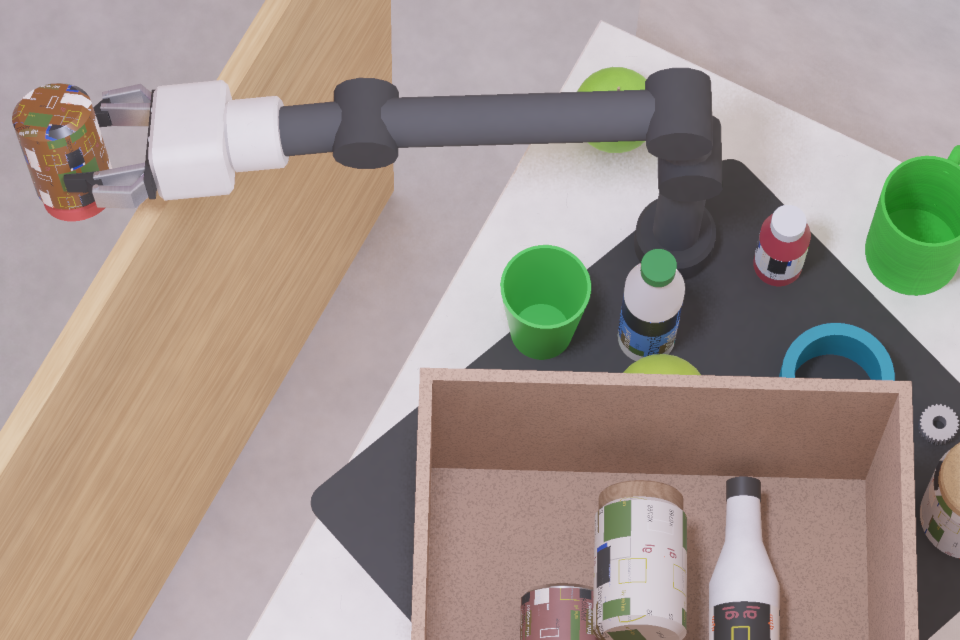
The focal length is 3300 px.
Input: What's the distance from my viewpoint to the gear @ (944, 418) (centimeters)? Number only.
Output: 289
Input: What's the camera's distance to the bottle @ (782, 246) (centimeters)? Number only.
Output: 288
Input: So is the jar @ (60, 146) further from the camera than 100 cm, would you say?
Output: Yes.
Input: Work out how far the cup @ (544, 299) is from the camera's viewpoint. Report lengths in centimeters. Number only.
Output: 292
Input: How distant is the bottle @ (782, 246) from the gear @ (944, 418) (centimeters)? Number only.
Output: 21
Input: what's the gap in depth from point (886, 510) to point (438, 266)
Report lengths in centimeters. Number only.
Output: 92
